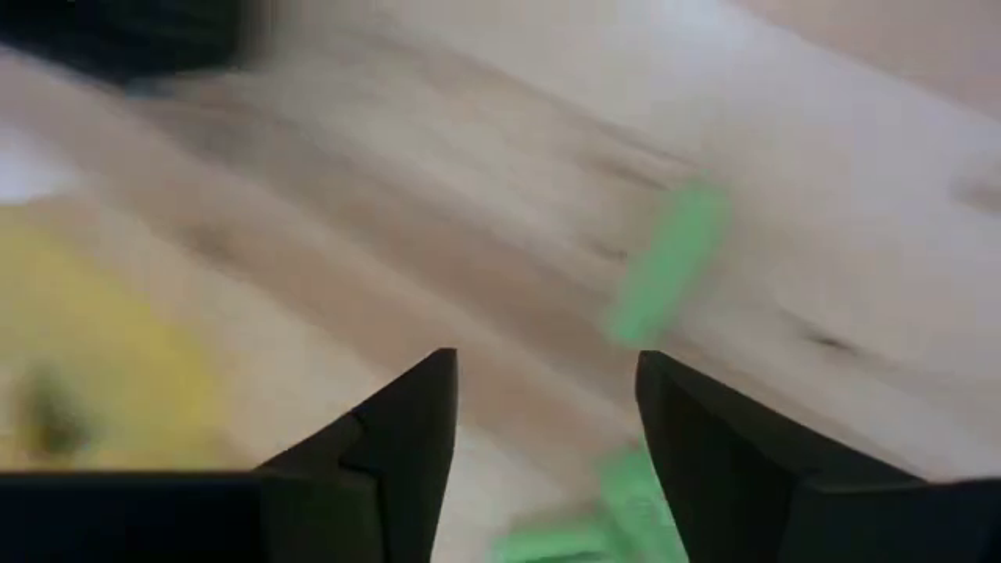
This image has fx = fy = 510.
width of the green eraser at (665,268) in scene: 2 cm
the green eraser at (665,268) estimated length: 6 cm
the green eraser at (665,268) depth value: 17 cm
